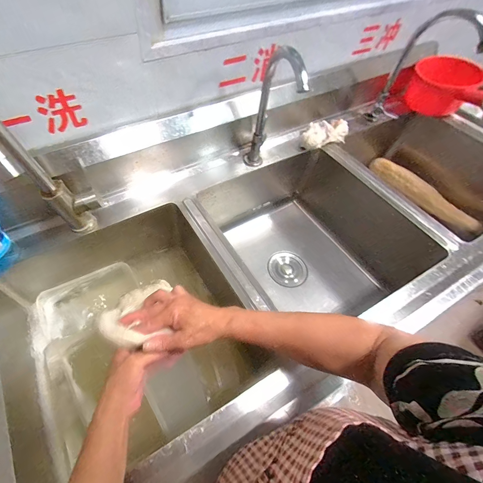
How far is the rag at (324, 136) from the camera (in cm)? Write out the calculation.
Edges: (300, 139), (349, 128)
Real size ≈ 13.8 cm
Apparent size = √((349 - 300)² + (139 - 128)²) = 50 px
Focal length ≈ 280 px
Depth = focal length × real size / apparent size = 280 × 13.8 / 50 = 77.3 cm
